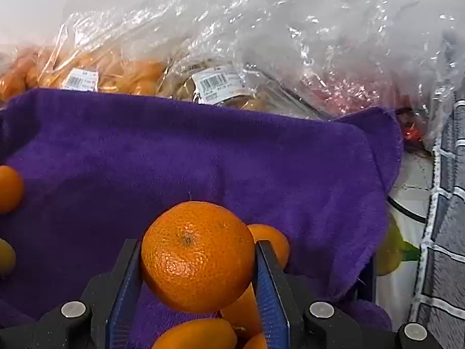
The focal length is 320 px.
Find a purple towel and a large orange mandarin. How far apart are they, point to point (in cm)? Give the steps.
Purple towel: pixel (102, 163), depth: about 26.5 cm
Large orange mandarin: pixel (198, 250), depth: about 10.1 cm
Offset in the image plane: about 8.6 cm
Depth offset = 26.5 - 10.1 = 16.4 cm
Distance = sqrt(offset in the image plane^2 + depth offset^2) = sqrt(8.6^2 + 16.4^2) = 18.5 cm
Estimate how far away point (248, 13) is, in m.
0.295
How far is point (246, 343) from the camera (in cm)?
12.8
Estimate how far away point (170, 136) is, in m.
0.278
